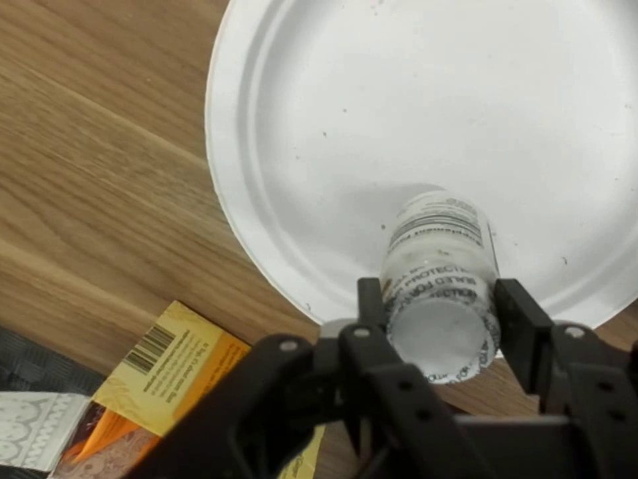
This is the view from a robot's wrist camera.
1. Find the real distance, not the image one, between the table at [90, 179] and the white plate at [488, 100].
about 0.206 metres
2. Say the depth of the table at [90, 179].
about 0.269 metres
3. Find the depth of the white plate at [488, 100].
about 0.209 metres
